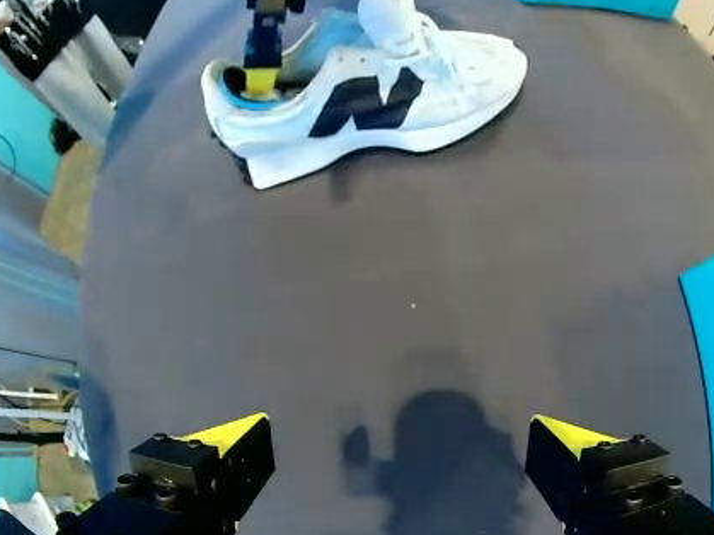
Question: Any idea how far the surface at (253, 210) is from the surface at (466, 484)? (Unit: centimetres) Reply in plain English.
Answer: The surface at (253, 210) and the surface at (466, 484) sit about 29.7 centimetres from each other.

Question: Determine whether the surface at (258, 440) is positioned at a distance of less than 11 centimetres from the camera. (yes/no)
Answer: Yes.

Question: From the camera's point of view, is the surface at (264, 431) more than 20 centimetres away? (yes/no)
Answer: No.

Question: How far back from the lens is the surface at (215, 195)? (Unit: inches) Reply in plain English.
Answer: Measured from the camera, the surface at (215, 195) is 13.5 inches away.

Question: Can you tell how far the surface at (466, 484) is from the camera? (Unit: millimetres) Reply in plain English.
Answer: The distance between the lens and the surface at (466, 484) is 220 millimetres.

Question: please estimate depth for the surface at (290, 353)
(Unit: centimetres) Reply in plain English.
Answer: Relative to the camera, the surface at (290, 353) sits at a depth of 27.8 centimetres.

